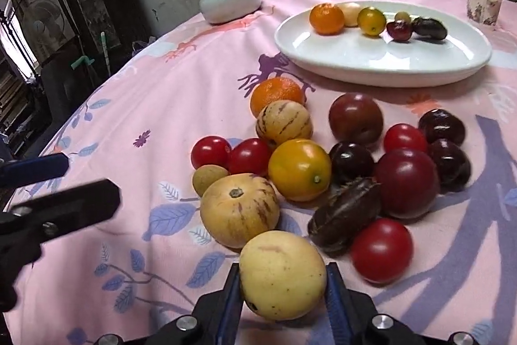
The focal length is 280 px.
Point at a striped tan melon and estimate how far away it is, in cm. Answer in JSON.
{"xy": [240, 209], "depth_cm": 14.3}
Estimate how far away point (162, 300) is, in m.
0.148
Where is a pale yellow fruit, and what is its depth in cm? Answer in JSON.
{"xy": [283, 273], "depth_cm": 9.9}
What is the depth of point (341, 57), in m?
0.269
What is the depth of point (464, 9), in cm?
33.7
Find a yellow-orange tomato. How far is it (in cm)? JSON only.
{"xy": [299, 169], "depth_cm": 15.2}
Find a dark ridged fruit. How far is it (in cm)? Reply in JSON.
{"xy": [345, 214], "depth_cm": 12.5}
